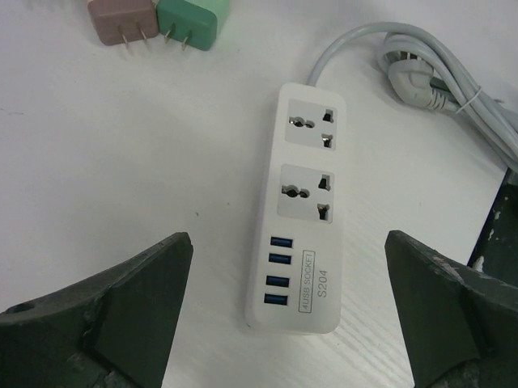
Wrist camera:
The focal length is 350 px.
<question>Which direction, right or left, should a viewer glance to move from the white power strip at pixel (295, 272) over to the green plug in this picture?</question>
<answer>Left</answer>
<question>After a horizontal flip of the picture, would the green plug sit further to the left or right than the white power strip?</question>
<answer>Right</answer>
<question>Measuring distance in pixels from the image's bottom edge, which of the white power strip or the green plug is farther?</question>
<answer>The green plug</answer>
